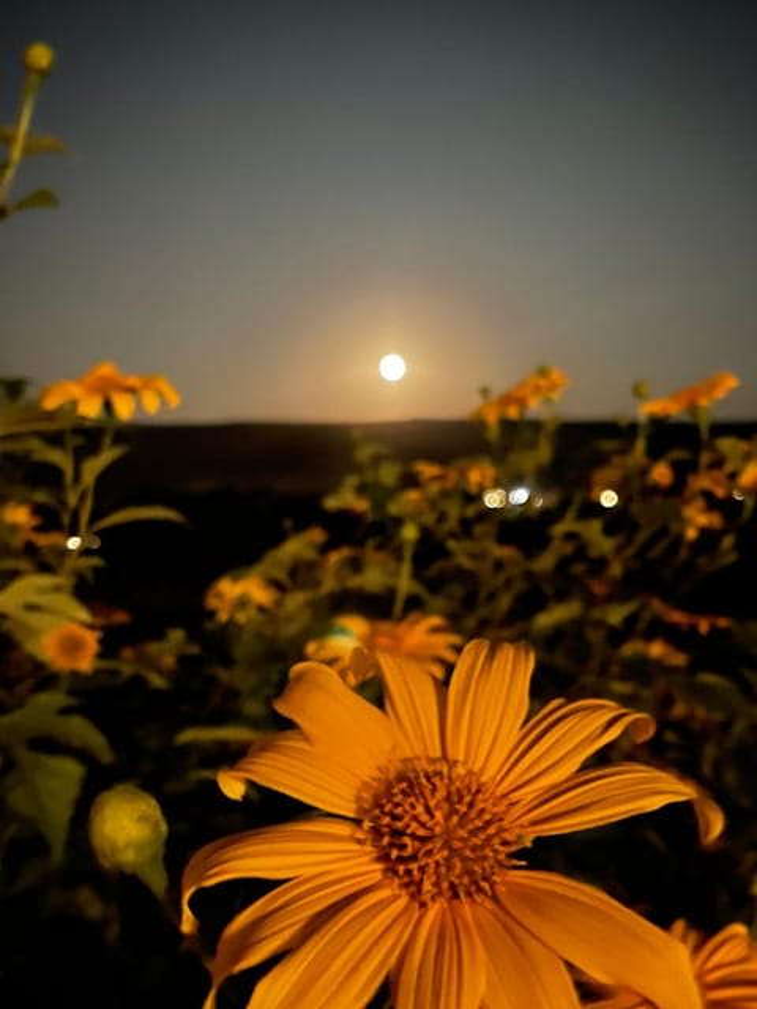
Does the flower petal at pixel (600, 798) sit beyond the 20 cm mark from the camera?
Yes.

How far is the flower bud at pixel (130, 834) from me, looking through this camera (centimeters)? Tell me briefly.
I'd say 29.5 cm.

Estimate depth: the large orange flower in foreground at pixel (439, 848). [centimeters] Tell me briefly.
Estimated at 30.9 cm.

